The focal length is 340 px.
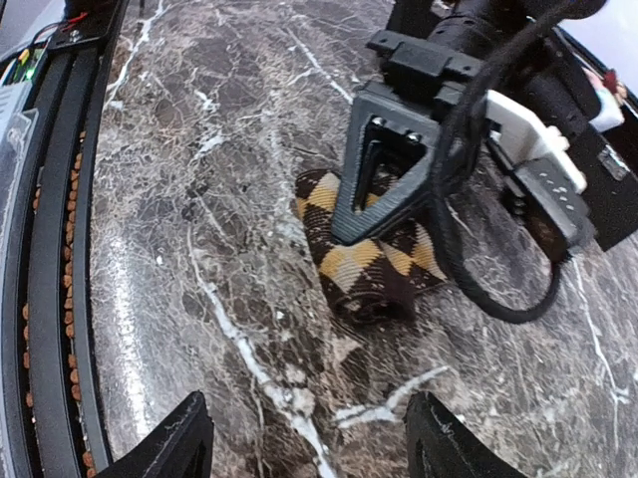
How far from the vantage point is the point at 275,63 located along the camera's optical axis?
279 mm

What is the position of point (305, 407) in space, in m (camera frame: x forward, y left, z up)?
(0.149, 0.002, -0.080)

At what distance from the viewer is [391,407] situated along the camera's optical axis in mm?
156

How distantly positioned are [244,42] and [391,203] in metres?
0.241

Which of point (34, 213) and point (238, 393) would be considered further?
point (34, 213)

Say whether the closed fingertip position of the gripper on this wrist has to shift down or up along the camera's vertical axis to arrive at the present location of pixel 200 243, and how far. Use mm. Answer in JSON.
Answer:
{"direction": "up", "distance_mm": 50}

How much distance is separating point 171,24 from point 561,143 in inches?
14.39

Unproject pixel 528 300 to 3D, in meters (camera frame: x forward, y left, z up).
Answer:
(0.204, -0.154, -0.043)

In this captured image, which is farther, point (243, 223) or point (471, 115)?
point (243, 223)

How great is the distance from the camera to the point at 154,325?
0.154 m

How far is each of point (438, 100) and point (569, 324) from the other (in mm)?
199

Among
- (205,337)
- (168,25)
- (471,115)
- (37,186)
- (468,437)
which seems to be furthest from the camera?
(168,25)

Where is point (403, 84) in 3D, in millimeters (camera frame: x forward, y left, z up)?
(153, -46, 77)

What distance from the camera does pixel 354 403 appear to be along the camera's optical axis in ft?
0.505

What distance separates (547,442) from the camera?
0.507ft

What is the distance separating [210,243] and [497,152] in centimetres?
16.4

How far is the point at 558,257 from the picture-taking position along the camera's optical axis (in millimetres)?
139

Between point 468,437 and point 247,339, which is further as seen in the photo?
point 247,339

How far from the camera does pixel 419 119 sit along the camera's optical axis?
15.4 centimetres

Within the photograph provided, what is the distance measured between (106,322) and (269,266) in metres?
0.093

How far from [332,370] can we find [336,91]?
22.3cm

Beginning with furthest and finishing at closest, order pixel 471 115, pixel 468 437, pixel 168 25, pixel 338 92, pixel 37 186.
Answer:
pixel 168 25, pixel 338 92, pixel 37 186, pixel 471 115, pixel 468 437

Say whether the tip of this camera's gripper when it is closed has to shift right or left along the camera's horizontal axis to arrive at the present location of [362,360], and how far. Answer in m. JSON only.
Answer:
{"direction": "right", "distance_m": 0.026}

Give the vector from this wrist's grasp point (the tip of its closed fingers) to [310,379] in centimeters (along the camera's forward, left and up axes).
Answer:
(6.3, 0.0, -1.6)

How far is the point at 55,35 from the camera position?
9.83 inches

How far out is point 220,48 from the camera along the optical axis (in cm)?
28.0

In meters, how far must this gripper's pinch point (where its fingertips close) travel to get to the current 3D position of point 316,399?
0.064
